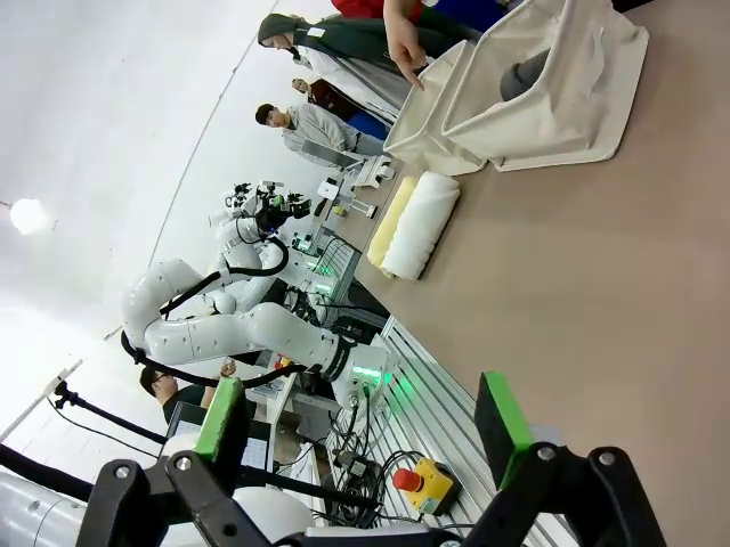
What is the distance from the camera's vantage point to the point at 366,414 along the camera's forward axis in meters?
1.042

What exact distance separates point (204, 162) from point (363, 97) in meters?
2.750

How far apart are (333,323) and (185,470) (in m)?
2.060

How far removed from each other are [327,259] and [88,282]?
3.082 metres

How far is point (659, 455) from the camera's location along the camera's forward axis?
230 mm

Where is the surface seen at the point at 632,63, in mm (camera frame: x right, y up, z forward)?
(324, 267, 378)

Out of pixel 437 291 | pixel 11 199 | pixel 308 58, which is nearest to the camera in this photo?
pixel 437 291

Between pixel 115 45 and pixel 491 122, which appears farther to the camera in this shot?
pixel 115 45

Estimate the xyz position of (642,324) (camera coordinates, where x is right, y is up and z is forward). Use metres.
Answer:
(0.236, -0.036, 0.297)

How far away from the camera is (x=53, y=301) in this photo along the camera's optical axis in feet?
12.487

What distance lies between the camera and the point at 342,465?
1.018m

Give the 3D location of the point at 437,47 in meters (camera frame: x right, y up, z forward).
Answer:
(0.374, 1.234, 1.909)

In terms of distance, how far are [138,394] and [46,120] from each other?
3.281 metres

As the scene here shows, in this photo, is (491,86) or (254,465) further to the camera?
(254,465)

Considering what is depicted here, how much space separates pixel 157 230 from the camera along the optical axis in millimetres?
4080

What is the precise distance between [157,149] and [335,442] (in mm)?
3980

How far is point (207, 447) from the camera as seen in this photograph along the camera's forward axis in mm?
97

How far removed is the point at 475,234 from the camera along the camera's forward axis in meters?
0.651

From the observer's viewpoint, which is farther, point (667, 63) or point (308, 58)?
point (308, 58)

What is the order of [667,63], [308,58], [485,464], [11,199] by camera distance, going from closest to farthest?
[667,63] → [485,464] → [308,58] → [11,199]

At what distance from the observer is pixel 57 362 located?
289.2 centimetres

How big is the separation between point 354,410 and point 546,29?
978mm

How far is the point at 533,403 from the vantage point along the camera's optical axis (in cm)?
38.5
